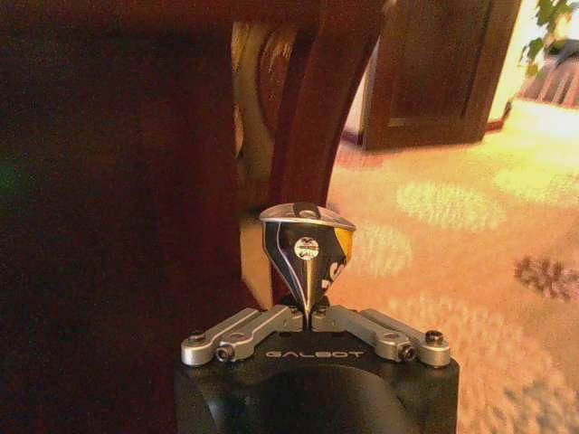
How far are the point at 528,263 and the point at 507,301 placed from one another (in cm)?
25.2

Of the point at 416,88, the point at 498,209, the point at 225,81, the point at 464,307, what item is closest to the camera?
the point at 225,81

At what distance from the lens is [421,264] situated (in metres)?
1.110

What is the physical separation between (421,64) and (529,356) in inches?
62.40

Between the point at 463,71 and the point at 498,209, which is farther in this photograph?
the point at 463,71

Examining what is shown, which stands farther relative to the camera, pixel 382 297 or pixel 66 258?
pixel 382 297

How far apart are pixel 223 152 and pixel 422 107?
1.650 m

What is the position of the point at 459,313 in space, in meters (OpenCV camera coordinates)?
(0.454, 0.246, 0.924)

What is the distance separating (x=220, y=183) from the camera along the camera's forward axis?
0.756 metres

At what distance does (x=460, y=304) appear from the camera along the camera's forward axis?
0.956m

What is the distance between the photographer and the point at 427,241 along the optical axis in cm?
123.1

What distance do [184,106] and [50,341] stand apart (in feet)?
1.809

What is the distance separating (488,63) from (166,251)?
2.104 meters

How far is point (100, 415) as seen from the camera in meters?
0.598

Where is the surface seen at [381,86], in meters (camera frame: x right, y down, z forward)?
(0.508, -0.715, 1.886)

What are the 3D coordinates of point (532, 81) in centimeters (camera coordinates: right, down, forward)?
(245.7, -138.2, 350.4)

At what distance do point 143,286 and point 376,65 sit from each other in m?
1.604

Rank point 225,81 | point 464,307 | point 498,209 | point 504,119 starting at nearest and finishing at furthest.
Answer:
point 225,81 < point 464,307 < point 498,209 < point 504,119

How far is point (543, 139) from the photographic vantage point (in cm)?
240.6

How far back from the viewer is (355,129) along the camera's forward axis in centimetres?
211.8

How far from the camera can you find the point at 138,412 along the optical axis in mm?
604

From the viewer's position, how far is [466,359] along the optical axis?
0.797 meters

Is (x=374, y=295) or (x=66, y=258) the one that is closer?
(x=66, y=258)
